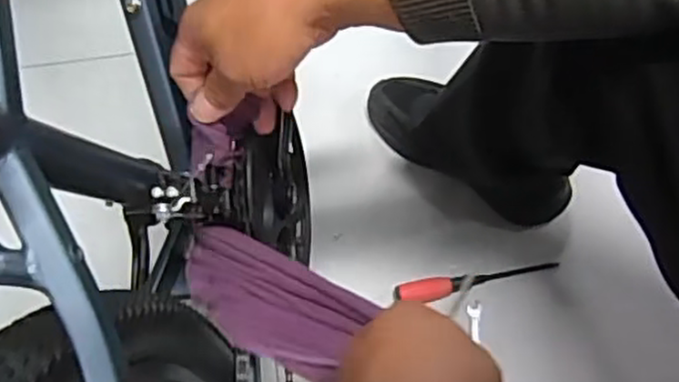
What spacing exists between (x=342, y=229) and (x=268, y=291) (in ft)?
1.365

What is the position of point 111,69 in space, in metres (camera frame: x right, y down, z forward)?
(-0.316, -0.169, 1.008)

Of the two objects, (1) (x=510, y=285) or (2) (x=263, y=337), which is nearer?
(2) (x=263, y=337)

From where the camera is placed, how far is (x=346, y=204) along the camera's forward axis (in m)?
0.919

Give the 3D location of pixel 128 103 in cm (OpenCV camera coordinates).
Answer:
(-29.5, -12.3, 101.8)

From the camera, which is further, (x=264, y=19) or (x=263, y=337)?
(x=263, y=337)

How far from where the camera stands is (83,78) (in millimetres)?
1006

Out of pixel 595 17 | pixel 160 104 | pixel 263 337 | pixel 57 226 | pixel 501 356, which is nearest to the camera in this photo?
pixel 57 226

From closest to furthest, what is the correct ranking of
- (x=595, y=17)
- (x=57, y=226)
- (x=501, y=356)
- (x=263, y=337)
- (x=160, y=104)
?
(x=57, y=226) < (x=595, y=17) < (x=263, y=337) < (x=160, y=104) < (x=501, y=356)

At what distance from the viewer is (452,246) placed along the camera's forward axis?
89.1cm

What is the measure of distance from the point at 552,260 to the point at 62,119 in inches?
26.76

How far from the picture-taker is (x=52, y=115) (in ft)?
3.281

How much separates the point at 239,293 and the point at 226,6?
189 mm

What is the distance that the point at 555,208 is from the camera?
0.843 metres

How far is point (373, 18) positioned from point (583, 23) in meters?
0.126

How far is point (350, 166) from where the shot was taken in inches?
37.11

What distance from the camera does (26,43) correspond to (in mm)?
999

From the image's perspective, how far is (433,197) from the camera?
36.58 inches

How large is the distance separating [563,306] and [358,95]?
14.65 inches

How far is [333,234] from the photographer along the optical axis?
0.898 metres

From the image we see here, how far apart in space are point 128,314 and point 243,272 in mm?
100

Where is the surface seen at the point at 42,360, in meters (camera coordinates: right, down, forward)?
(-0.133, 0.076, 0.325)

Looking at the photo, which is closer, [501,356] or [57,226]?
[57,226]
